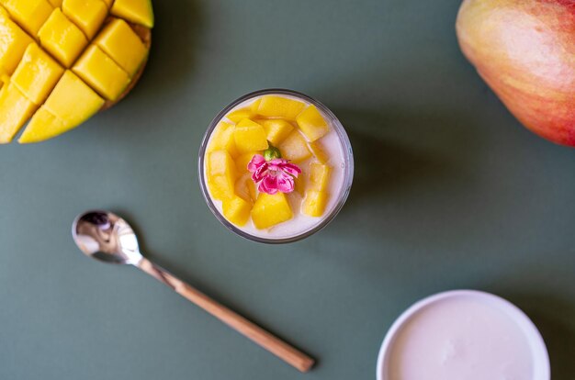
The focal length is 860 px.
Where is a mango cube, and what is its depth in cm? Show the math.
Position in the image: (73, 100)
Edges: (52, 91), (96, 111)
Span in pixels = sqrt((96 - 52)**2 + (111 - 91)**2) = 48 px
Real span ~ 2.5 cm
Depth = focal length * real span / span in pixels = 860 * 2.5 / 48 = 44.8 cm
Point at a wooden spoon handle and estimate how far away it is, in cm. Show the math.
Position in the image: (231, 318)
Edges: (140, 262), (310, 368)
Span in pixels = sqrt((310 - 140)**2 + (368 - 262)**2) = 200 px
Real span ~ 10.9 cm
Depth = focal length * real span / span in pixels = 860 * 10.9 / 200 = 46.9 cm
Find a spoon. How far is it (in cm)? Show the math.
Position in the image: (127, 251)
Edges: (75, 219), (309, 368)
Span in pixels = sqrt((309 - 75)**2 + (368 - 219)**2) = 277 px
Real span ~ 15.4 cm
Depth = focal length * real span / span in pixels = 860 * 15.4 / 277 = 47.8 cm
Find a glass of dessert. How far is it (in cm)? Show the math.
Position in the image: (276, 166)
Edges: (202, 192), (347, 140)
Span in pixels = sqrt((347 - 202)**2 + (192 - 140)**2) = 154 px
Real span ~ 7.7 cm
Depth = focal length * real span / span in pixels = 860 * 7.7 / 154 = 43.0 cm
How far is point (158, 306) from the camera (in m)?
0.483
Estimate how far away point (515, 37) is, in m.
0.419
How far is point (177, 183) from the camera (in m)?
0.479
